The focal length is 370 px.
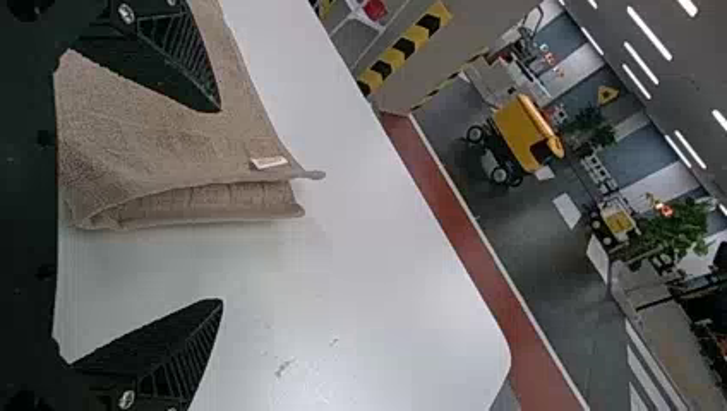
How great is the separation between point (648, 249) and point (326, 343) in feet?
29.201

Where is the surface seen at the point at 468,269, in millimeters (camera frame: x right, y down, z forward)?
(664, 439, 2476)

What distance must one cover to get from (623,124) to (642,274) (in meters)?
6.147

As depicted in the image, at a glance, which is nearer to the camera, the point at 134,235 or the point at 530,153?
the point at 134,235

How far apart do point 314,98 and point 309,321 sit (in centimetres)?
27.6

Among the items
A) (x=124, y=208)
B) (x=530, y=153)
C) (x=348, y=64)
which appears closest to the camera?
(x=124, y=208)

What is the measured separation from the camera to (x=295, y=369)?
24.3cm

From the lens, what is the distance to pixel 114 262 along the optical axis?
199 mm

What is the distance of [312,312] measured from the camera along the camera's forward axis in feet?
0.911

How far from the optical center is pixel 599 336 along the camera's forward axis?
376.9 centimetres

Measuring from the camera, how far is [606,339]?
152.80 inches

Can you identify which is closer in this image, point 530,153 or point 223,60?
point 223,60

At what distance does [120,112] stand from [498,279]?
278.9 cm

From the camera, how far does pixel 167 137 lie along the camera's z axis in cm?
26.1

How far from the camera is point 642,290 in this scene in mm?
6518

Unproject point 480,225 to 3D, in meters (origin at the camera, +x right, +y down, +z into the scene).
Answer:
(0.926, 0.177, 3.081)

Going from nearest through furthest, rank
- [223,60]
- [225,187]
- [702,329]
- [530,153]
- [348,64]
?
[225,187]
[223,60]
[348,64]
[530,153]
[702,329]

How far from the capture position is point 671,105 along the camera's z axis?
8.181 m

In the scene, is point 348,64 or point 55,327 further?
point 348,64

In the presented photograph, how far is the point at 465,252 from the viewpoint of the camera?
2.579 metres

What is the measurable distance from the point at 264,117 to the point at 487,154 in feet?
14.773

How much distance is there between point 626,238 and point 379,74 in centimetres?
741.5

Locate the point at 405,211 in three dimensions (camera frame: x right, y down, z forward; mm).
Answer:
(45, 9, 462)
